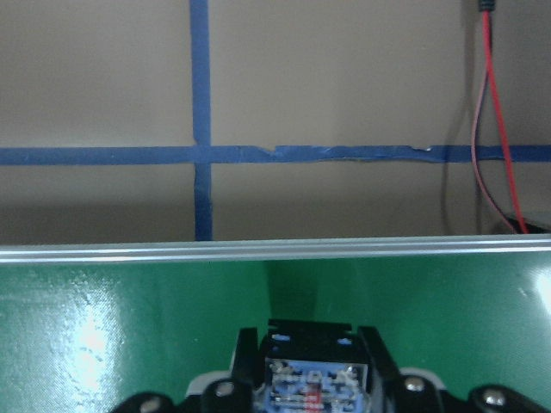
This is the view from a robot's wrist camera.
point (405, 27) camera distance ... 225mm
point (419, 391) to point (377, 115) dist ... 161mm
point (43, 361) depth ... 173mm
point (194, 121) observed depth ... 229mm
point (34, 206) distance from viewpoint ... 233mm
